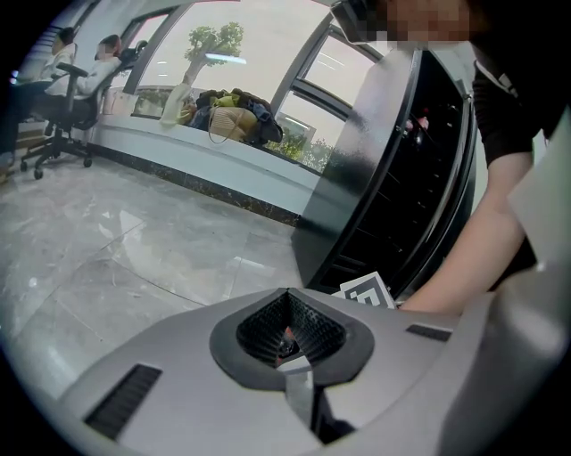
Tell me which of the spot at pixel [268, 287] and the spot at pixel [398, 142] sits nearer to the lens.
The spot at pixel [398, 142]
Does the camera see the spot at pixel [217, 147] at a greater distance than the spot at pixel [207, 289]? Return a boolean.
True
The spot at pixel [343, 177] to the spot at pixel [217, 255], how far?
Approximately 50.4 cm
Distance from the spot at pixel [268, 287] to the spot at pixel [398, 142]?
Approximately 53.6 cm
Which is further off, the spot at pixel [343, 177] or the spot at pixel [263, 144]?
The spot at pixel [263, 144]
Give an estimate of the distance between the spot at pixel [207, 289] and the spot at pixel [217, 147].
Approximately 77.9 cm
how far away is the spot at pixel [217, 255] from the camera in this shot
Approximately 42.4 cm
